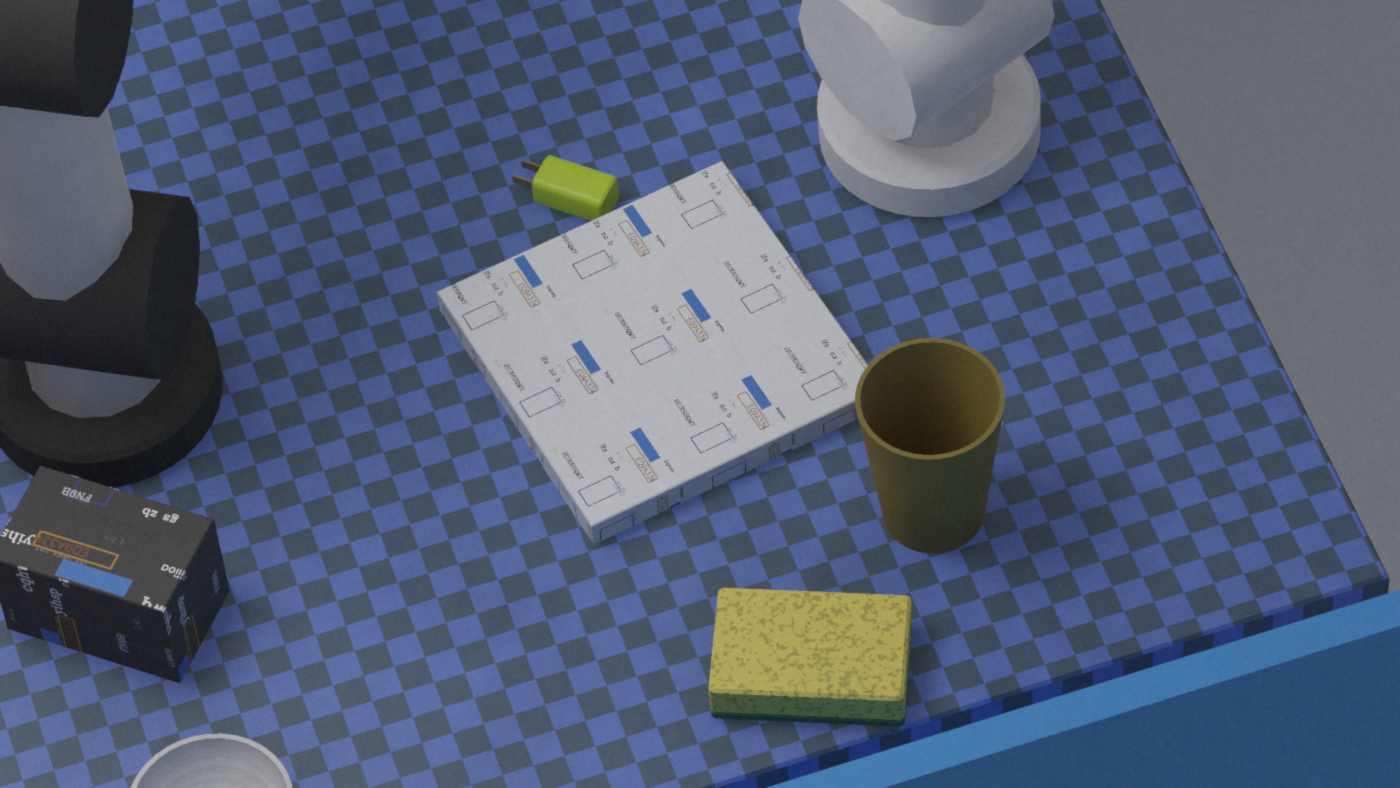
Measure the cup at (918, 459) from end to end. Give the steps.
Real size ≈ 12.6 cm
Edges: (903, 545), (940, 339)
Size in the image = √((940 − 903)² + (545 − 339)²) = 209 px
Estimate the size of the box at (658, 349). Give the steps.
Real size ≈ 19.9 cm
Edges: (512, 419), (806, 279)
Size in the image = √((806 − 512)² + (419 − 279)²) = 326 px
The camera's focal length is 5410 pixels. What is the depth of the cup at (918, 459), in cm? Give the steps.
Distance = focal length × real size ÷ size in the image = 5410 × 12.6 ÷ 209 = 326.2 cm
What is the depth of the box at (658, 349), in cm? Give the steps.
Distance = focal length × real size ÷ size in the image = 5410 × 19.9 ÷ 326 = 330.2 cm
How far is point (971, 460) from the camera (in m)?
3.049
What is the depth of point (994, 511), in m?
3.147
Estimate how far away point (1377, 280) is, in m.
4.225
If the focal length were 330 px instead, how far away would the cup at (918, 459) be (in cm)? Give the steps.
Distance = focal length × real size ÷ size in the image = 330 × 12.6 ÷ 209 = 19.9 cm
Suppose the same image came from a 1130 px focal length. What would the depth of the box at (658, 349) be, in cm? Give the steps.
Distance = focal length × real size ÷ size in the image = 1130 × 19.9 ÷ 326 = 69.0 cm
